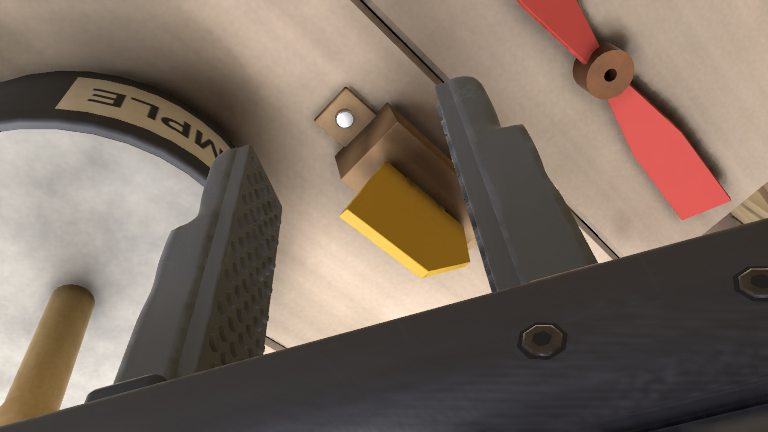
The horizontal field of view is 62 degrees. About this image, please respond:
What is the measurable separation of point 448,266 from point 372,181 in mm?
46

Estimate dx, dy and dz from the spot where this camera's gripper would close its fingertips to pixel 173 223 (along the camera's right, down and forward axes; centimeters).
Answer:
(-8.2, 2.0, 11.4)

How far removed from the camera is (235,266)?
0.390ft

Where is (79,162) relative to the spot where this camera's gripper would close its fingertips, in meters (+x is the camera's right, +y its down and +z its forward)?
(-0.112, -0.005, 0.094)

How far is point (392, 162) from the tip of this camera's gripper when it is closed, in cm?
15.6

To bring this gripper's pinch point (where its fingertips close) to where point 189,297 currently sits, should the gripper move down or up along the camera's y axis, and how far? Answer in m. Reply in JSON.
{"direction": "down", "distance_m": 0.030}

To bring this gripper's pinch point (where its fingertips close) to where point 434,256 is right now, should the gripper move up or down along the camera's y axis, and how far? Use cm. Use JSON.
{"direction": "down", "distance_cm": 3.2}

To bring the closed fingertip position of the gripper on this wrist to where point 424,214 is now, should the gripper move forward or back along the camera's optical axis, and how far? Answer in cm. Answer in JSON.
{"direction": "forward", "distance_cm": 13.0}

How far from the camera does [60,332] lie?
0.817 feet

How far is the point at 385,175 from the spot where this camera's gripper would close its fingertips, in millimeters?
128

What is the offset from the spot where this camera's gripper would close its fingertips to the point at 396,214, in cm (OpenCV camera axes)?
(1.2, 1.6, 9.1)

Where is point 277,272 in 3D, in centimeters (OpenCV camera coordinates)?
(-6.1, 3.2, 36.4)

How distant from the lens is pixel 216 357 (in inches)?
3.99

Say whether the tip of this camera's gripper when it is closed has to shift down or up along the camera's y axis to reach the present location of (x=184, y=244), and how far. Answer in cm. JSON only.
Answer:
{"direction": "down", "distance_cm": 2.2}

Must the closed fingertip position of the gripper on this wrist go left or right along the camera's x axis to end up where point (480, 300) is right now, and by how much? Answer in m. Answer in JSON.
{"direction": "right", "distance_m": 0.018}

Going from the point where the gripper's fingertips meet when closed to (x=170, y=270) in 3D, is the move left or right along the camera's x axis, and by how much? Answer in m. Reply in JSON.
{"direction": "left", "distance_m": 0.032}

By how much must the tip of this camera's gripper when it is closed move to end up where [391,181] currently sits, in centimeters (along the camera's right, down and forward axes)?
(1.1, 0.1, 12.8)

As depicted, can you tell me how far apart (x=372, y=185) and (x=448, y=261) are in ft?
0.142

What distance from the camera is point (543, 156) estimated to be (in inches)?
14.10

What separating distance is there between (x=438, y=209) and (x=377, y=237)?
4.43 inches
